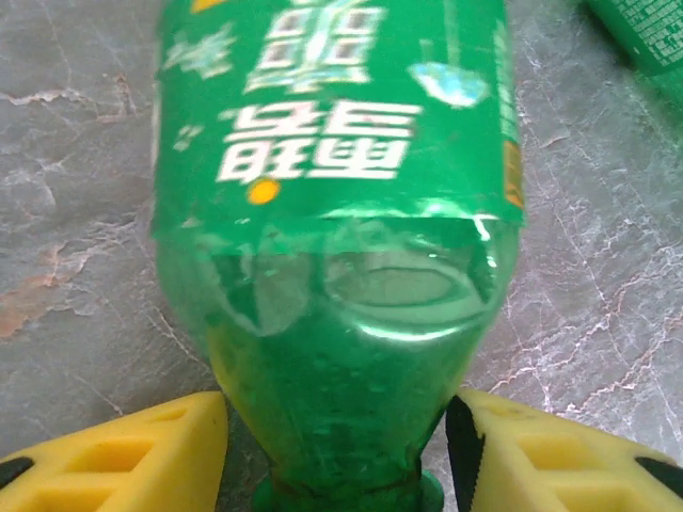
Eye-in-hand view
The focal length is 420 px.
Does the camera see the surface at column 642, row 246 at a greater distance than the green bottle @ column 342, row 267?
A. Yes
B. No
A
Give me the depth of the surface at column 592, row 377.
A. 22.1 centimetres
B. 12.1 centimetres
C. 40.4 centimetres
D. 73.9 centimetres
B
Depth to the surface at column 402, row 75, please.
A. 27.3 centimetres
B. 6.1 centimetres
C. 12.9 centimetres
B
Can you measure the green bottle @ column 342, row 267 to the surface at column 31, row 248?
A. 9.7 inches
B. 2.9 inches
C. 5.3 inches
B
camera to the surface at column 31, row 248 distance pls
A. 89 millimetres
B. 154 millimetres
A
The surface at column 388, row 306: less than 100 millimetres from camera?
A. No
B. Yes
B
